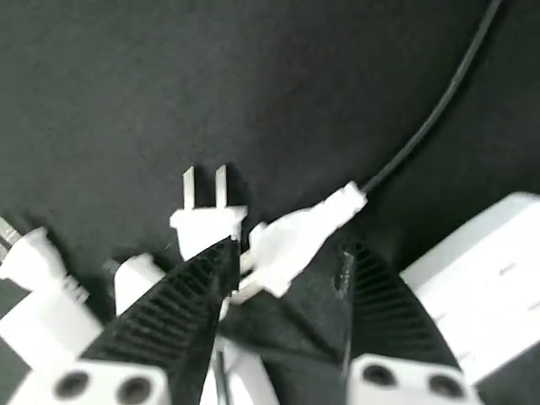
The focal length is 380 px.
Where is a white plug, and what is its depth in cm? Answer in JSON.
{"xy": [283, 246], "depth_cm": 13.0}
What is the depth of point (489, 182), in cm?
10.9
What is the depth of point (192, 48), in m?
0.123
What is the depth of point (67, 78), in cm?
14.3
